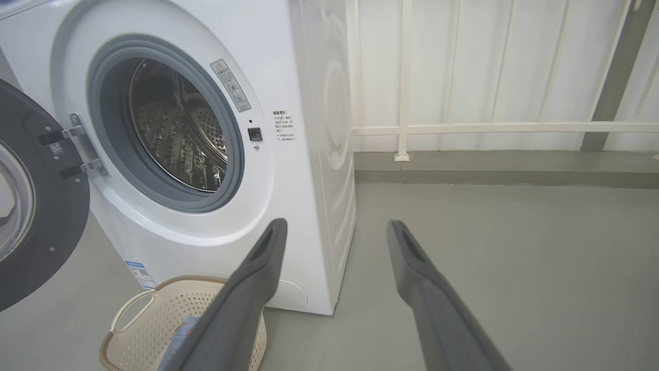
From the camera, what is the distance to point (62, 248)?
508mm

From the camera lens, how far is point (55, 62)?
43.7 centimetres

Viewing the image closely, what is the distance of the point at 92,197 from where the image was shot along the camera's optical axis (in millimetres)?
585

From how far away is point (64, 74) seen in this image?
1.495 feet

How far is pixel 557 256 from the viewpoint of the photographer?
2.354 ft

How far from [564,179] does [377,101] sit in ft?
2.87

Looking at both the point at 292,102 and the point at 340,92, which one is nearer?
the point at 292,102

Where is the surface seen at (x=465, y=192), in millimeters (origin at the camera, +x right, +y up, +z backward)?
(591, 59, -1083)

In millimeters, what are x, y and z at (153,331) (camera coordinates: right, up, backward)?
(-403, -290, -573)

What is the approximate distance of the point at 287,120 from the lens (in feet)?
1.26

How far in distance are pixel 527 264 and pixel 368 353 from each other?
0.53 metres

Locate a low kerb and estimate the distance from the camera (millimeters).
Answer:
(504, 167), 1107 millimeters

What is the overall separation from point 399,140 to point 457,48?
432 millimetres

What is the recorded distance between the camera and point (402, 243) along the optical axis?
0.305 ft

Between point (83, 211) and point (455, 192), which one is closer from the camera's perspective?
point (83, 211)

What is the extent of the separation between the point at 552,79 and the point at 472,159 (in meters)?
0.42

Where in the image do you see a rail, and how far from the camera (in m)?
[489, 126], 1.120 m

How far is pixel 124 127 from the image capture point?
549mm
